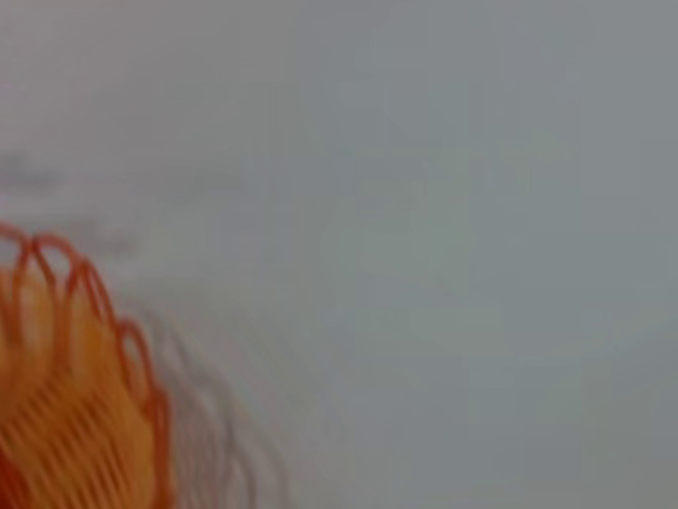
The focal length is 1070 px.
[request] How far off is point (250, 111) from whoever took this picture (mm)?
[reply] Somewhere near 448 mm.
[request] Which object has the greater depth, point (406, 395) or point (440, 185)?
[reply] Point (440, 185) is further away.
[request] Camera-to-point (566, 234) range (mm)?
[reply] It's roughly 340 mm from the lens.
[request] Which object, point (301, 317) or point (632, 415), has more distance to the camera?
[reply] Point (301, 317), I'd say.
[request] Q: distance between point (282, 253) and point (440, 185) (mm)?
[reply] Just about 60 mm.
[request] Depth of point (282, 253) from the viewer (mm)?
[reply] I'd estimate 376 mm.
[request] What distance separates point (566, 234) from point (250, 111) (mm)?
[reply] It comes to 162 mm.
